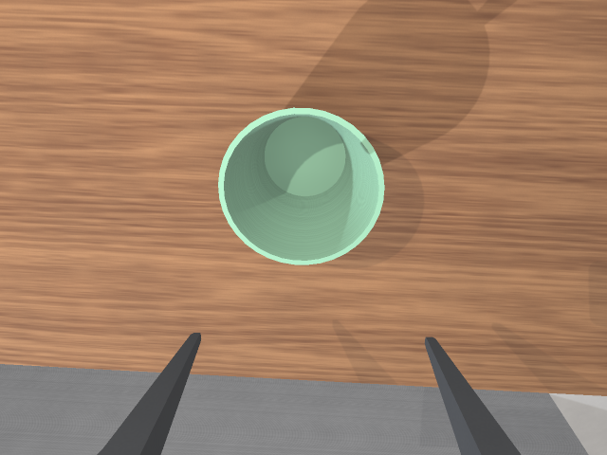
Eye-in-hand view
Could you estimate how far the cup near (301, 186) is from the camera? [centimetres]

29.4

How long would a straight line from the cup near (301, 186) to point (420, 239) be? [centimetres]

10.2

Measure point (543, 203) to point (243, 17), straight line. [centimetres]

24.6

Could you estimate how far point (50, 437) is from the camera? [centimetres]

64.1

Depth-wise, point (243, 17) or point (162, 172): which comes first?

point (243, 17)

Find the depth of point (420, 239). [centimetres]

31.3

